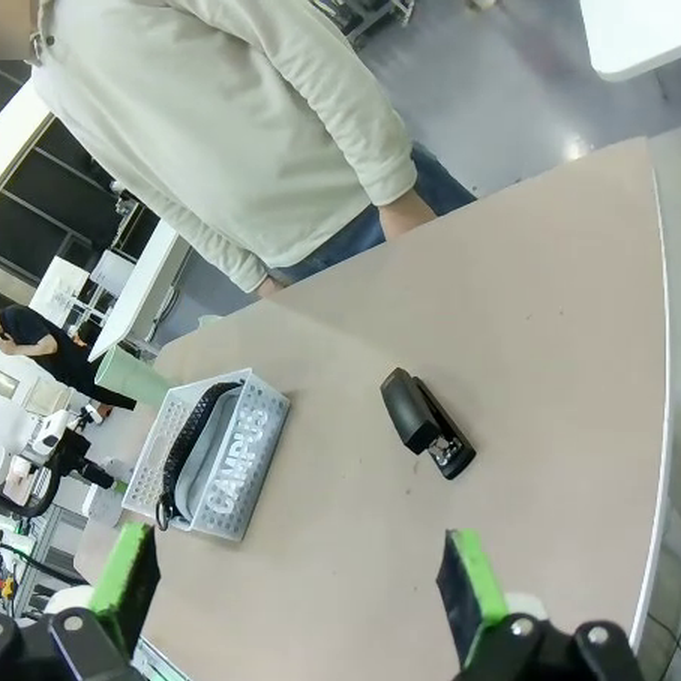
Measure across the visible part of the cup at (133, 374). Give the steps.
True size ≈ 7.8 cm
Endpoints: (122, 394), (141, 360)
Size in the image = √((141 - 122)² + (394 - 360)²) = 39 px
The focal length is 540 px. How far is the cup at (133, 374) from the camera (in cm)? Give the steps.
Distance from the camera = focal length · true size / size in the image = 540 · 7.8 / 39 = 108.0 cm
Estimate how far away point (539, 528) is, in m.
0.331
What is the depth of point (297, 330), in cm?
78.6
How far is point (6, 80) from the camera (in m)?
4.741
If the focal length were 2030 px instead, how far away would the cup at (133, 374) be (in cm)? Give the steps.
Distance from the camera = focal length · true size / size in the image = 2030 · 7.8 / 39 = 406.0 cm
